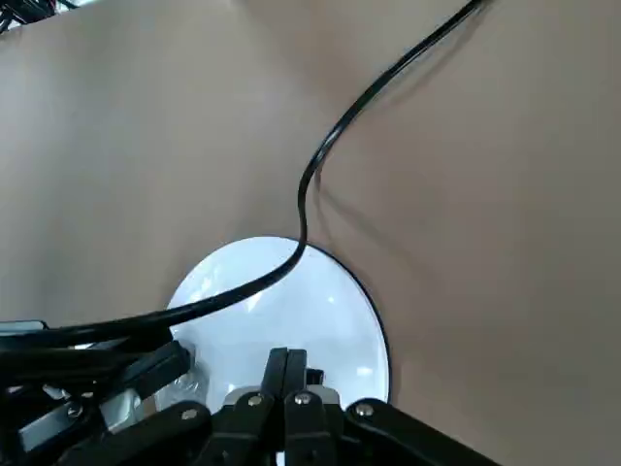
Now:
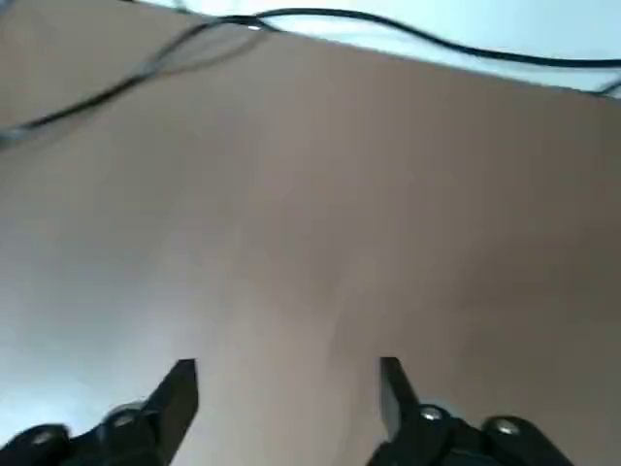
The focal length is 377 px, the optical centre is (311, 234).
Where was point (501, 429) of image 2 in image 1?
on the gripper
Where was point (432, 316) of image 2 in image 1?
out of view
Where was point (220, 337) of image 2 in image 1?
out of view
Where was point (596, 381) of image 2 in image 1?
out of view
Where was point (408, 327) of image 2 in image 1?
out of view
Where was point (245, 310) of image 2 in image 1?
out of view
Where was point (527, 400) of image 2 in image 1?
out of view
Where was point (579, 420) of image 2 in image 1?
out of view
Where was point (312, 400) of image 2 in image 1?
out of view
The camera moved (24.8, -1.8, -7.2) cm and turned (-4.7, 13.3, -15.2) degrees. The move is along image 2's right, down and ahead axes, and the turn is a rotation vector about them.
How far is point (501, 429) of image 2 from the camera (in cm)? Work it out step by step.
In image 1: it moves with the camera, so can't triangulate
Depth ≈ 9.3 cm
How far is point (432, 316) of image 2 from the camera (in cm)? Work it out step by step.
In image 1: out of view, so can't triangulate
Depth ≈ 21.7 cm
